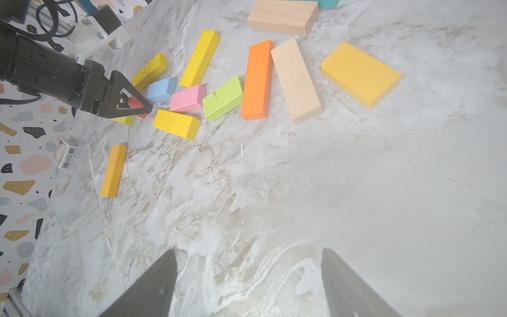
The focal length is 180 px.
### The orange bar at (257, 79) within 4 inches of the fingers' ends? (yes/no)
No

